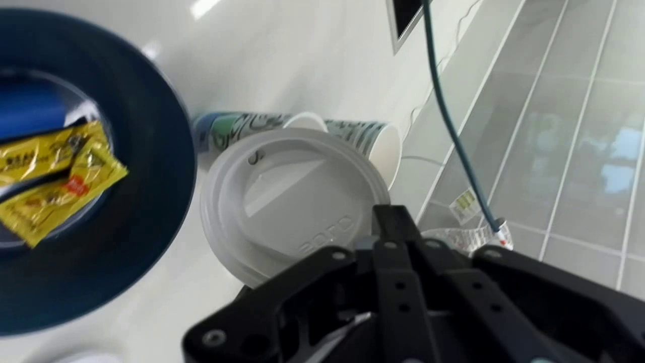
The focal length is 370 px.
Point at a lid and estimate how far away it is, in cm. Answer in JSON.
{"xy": [302, 201], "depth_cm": 18.7}
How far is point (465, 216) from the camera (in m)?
0.643
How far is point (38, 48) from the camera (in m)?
0.210
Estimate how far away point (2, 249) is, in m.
0.245
